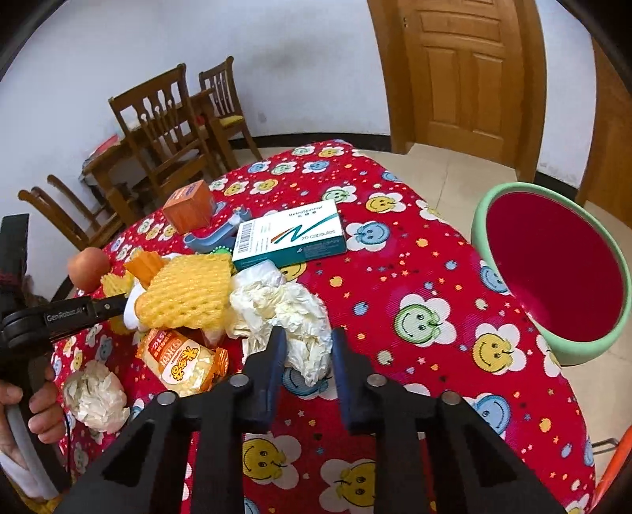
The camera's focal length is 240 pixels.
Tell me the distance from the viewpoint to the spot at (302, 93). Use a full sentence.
The spot at (302, 93) is at a depth of 143.5 cm.
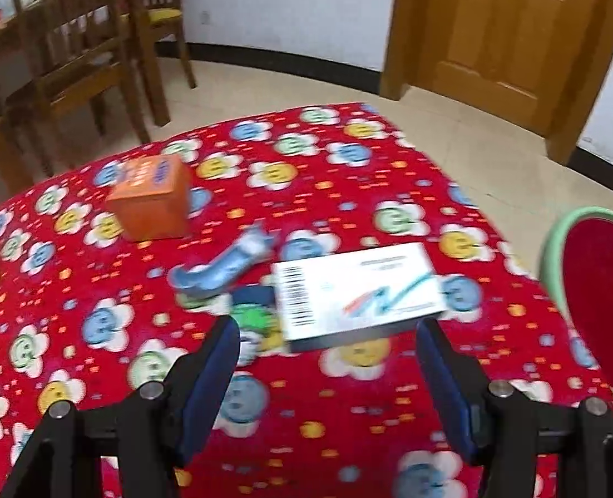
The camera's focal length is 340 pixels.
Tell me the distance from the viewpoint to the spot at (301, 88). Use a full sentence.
The spot at (301, 88) is at a depth of 156.8 cm.
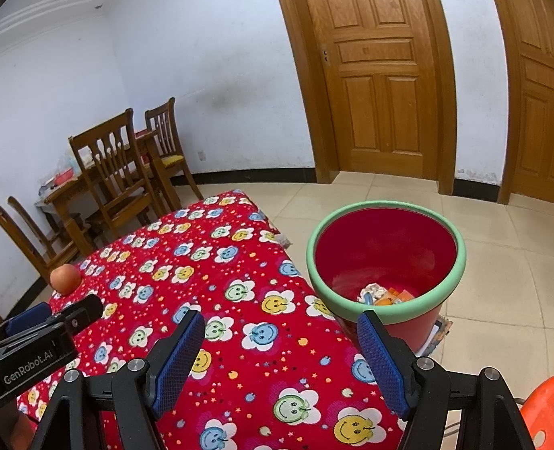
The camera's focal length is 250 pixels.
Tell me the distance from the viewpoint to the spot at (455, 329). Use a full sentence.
The spot at (455, 329) is at a depth of 64.9 cm.
